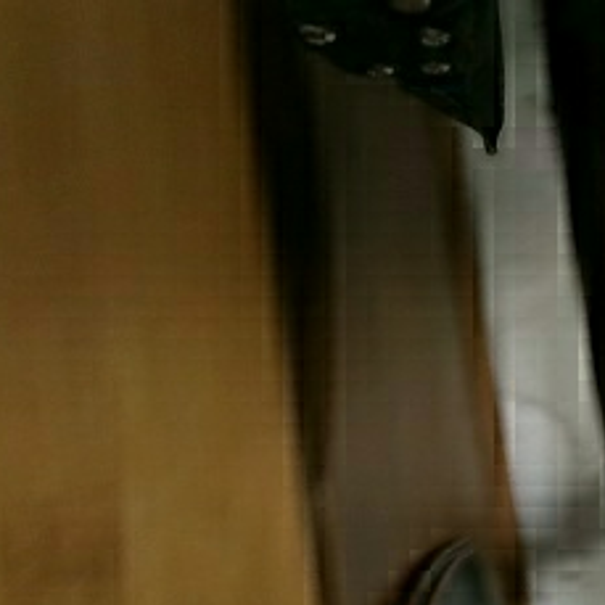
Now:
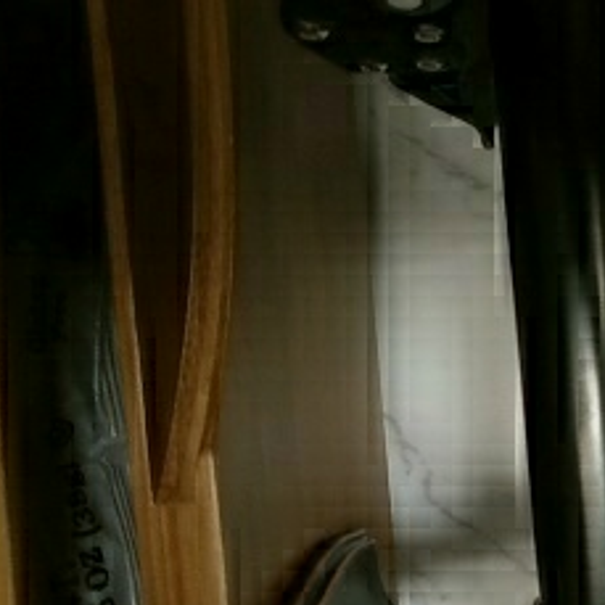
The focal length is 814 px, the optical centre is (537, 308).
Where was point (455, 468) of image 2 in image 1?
out of view
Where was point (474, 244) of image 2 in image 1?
out of view
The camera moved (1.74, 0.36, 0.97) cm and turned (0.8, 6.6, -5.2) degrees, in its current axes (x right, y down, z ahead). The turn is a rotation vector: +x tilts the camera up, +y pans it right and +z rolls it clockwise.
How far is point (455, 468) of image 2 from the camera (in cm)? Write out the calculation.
Match in image 1: out of view, so can't triangulate
Depth ≈ 22.5 cm
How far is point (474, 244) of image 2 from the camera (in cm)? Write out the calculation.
Match in image 1: out of view, so can't triangulate
Depth ≈ 22.4 cm
